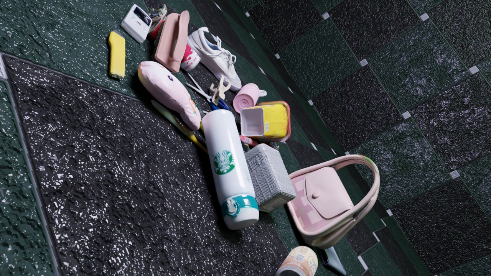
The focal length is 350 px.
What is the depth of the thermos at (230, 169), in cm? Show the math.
Edge pixels: (215, 109), (245, 227)
Real size across the line of sight ≈ 21.9 cm
Size in pixels = √((245 − 215)² + (227 − 109)²) = 122 px
Distance from the camera = focal length × real size / size in pixels = 350 × 21.9 / 122 = 62.8 cm
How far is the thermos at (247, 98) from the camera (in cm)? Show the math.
Edge pixels: (234, 109), (258, 87)
Real size across the line of sight ≈ 10.4 cm
Size in pixels = √((258 − 234)² + (109 − 87)²) = 33 px
Distance from the camera = focal length × real size / size in pixels = 350 × 10.4 / 33 = 110.3 cm
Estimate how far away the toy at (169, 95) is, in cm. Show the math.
Edge pixels: (139, 64), (200, 121)
Real size across the line of sight ≈ 16.0 cm
Size in pixels = √((200 − 139)² + (121 − 64)²) = 83 px
Distance from the camera = focal length × real size / size in pixels = 350 × 16.0 / 83 = 67.5 cm
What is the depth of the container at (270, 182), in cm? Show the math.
Edge pixels: (256, 145), (279, 206)
Real size across the line of sight ≈ 13.9 cm
Size in pixels = √((279 − 256)² + (206 − 145)²) = 65 px
Distance from the camera = focal length × real size / size in pixels = 350 × 13.9 / 65 = 74.8 cm
